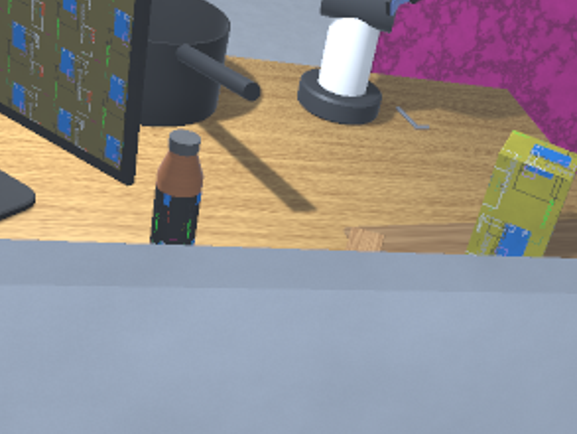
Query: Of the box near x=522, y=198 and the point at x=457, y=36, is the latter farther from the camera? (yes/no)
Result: Yes.
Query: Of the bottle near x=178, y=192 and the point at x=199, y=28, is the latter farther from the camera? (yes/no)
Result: Yes.
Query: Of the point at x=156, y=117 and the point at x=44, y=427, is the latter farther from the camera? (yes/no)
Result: No.
